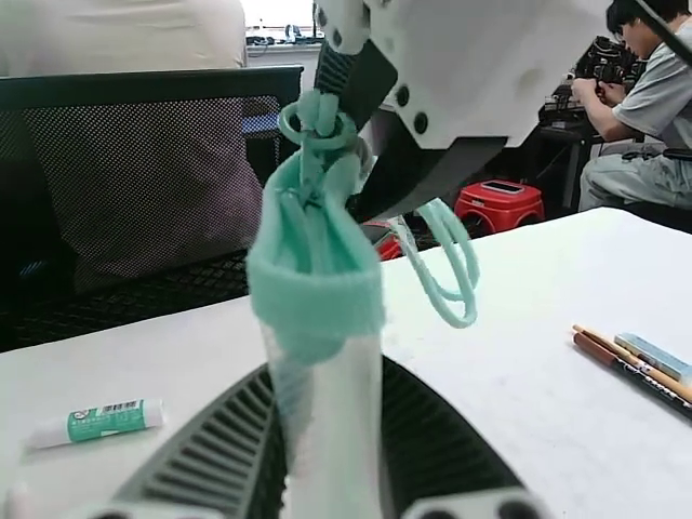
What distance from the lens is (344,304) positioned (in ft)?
0.41

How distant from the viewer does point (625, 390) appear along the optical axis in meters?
0.38

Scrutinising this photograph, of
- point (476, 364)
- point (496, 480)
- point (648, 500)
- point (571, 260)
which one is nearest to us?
point (496, 480)

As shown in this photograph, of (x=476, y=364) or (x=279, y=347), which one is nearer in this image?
(x=279, y=347)

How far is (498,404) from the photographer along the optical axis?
0.36 meters

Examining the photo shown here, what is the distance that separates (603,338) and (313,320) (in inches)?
14.49

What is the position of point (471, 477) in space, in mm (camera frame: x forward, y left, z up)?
(106, -29, -48)

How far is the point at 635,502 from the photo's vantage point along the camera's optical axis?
0.29 meters

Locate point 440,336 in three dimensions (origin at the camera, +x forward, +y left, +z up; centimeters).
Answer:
(44.2, -9.4, -7.4)

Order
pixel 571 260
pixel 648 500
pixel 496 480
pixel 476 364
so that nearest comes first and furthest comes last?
pixel 496 480, pixel 648 500, pixel 476 364, pixel 571 260

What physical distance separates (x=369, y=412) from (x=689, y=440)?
1.032ft

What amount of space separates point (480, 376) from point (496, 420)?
0.05 m

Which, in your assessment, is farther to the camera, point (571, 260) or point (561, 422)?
point (571, 260)

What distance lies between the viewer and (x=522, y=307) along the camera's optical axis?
0.48 meters

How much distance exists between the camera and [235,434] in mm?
119

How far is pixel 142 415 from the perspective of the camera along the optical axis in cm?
33.6

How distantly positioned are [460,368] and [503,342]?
0.06 m

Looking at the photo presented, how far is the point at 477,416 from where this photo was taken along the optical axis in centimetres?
35.4

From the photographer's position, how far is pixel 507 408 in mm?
362

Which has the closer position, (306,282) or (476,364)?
(306,282)

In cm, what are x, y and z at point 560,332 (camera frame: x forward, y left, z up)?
(44.5, -20.3, -7.1)

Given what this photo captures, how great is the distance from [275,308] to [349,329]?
0.066 feet

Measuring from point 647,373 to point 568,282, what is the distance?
0.16 meters
